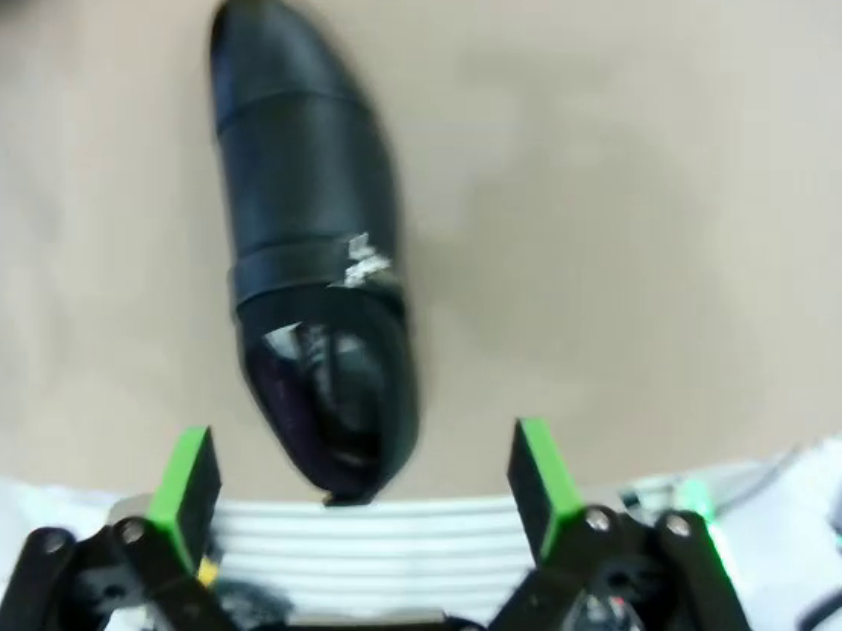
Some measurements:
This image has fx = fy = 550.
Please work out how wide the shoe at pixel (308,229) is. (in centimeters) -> I'd say 8.0 centimeters.
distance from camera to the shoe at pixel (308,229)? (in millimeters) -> Its depth is about 240 millimeters.
